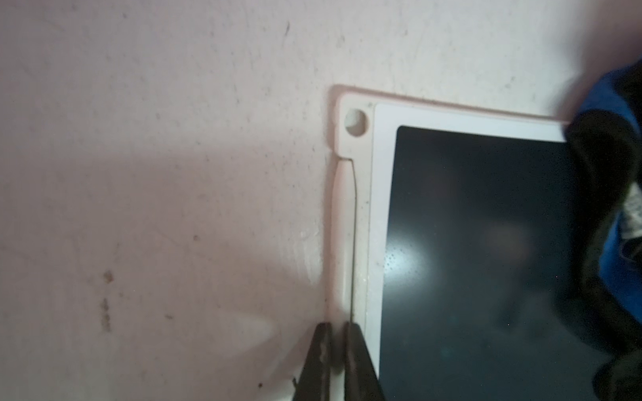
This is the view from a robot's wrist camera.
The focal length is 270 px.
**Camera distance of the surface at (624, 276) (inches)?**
about 4.7 in

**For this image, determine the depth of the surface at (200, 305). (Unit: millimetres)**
about 88 mm

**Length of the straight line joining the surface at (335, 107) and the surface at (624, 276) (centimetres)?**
about 15.6 cm

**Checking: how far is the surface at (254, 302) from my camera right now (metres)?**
about 0.092 m

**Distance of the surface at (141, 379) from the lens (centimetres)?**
about 8.8 cm

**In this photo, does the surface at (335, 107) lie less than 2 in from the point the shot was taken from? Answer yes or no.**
no

